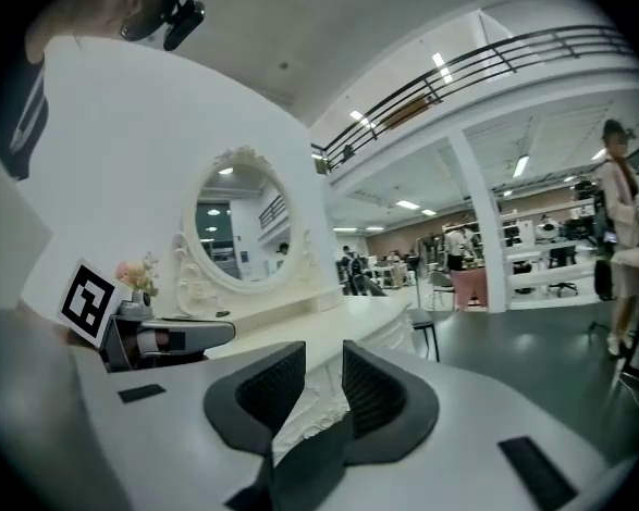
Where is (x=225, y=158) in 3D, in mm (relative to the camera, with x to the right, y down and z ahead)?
(-424, -446, 635)

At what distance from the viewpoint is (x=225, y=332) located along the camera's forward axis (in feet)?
0.536

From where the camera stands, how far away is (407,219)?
4.785 meters

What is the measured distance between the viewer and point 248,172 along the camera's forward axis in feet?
2.502

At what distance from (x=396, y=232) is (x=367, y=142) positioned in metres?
3.067

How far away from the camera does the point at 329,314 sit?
2.151ft

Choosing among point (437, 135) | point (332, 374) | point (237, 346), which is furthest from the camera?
point (437, 135)

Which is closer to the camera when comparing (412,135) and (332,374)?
(332,374)

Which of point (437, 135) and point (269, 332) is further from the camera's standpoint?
point (437, 135)

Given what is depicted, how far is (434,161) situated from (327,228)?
2.700 metres

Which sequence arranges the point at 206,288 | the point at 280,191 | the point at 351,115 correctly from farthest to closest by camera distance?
the point at 351,115, the point at 280,191, the point at 206,288

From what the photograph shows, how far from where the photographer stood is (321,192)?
105.5 cm

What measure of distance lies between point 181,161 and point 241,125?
0.388 meters

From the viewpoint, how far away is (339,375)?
1.201 feet

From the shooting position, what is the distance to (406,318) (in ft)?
1.907

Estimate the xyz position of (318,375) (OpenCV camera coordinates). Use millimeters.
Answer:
(-3, 277, 329)

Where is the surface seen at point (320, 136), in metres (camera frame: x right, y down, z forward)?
(0.025, -3.111, 3.793)

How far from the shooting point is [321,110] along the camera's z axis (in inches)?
126.23

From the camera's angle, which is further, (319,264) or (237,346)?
(319,264)

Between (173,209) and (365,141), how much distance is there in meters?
3.278

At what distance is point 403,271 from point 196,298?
497.4 cm

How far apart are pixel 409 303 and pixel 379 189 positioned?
134.03 inches

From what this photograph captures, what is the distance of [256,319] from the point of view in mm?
618
